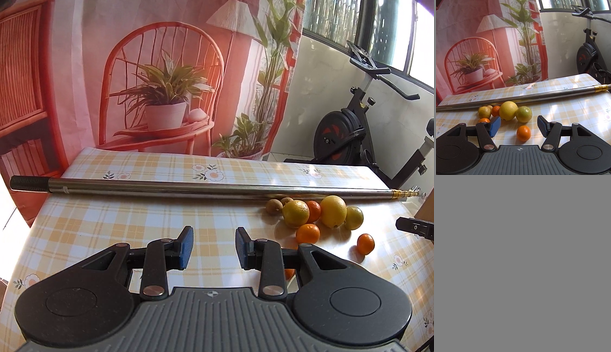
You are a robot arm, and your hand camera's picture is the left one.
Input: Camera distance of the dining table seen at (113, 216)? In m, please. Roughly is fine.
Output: 0.29 metres
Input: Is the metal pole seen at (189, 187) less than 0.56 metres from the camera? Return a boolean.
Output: True
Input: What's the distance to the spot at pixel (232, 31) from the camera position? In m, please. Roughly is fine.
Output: 0.53 metres
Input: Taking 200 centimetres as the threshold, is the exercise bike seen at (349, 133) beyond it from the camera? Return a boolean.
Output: False
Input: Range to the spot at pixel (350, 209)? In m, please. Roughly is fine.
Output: 0.32 metres
